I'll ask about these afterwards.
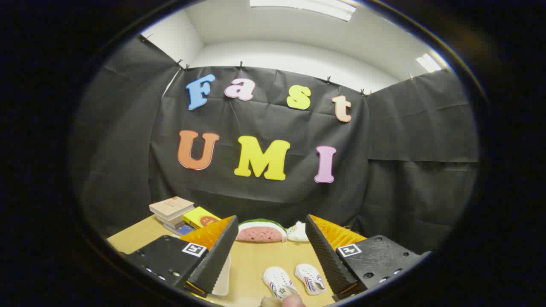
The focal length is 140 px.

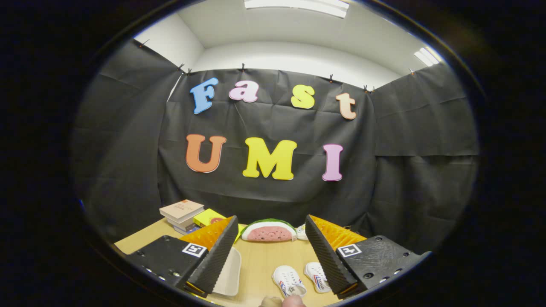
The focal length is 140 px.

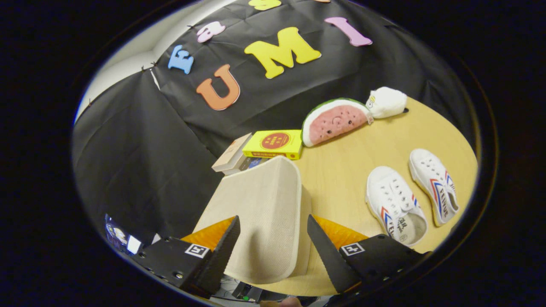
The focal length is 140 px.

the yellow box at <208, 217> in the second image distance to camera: 629mm.
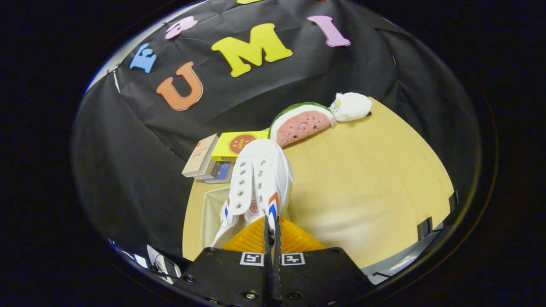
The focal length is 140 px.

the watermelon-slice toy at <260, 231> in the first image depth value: 583mm.
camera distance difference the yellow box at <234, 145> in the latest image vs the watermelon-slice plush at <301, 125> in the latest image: 84mm.
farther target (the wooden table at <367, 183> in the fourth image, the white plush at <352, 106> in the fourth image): The white plush.
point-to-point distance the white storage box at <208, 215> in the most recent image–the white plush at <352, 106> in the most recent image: 674mm.
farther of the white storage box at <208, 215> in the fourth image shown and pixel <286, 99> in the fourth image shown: Pixel <286, 99> in the fourth image shown.
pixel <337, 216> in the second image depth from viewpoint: 931mm.
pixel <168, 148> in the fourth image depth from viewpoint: 821mm.
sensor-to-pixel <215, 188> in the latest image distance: 601mm.
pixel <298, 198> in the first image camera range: 940mm.
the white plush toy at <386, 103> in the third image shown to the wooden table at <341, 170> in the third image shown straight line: 355mm.
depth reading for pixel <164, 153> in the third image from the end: 834mm.
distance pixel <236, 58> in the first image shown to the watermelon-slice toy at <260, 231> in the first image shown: 1628mm.
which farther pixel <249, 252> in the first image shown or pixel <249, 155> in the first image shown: Pixel <249, 155> in the first image shown.
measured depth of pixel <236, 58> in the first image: 987mm.
